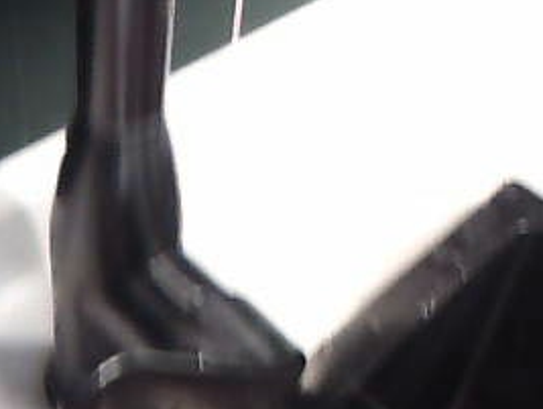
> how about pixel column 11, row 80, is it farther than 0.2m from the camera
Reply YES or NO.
YES.
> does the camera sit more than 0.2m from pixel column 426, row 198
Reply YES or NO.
YES.
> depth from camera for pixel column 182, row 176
0.457m.
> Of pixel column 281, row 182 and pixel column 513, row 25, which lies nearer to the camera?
Pixel column 281, row 182.
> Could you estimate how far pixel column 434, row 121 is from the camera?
0.515m.
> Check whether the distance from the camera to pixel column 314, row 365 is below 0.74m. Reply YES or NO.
YES.
